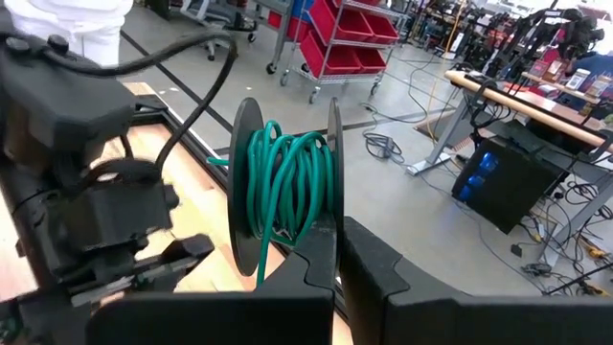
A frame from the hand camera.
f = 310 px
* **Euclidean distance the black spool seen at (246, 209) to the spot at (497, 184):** 2.29 metres
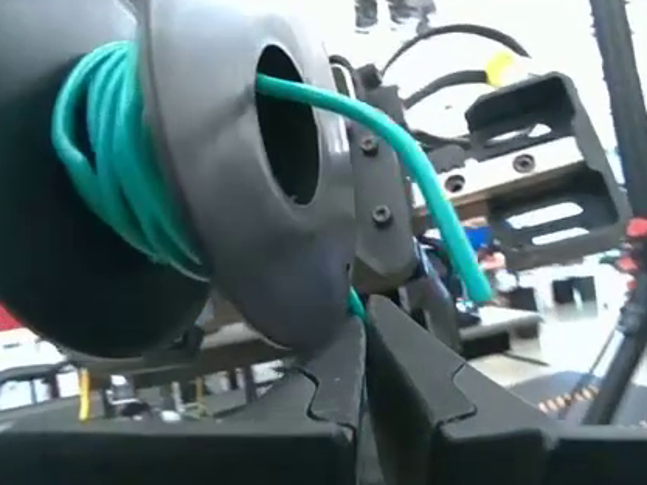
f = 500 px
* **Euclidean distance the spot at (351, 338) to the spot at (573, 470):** 0.05 metres
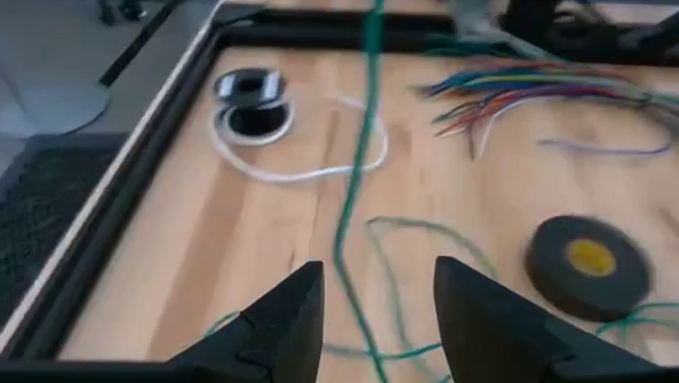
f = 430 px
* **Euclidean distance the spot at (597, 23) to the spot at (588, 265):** 0.35 metres
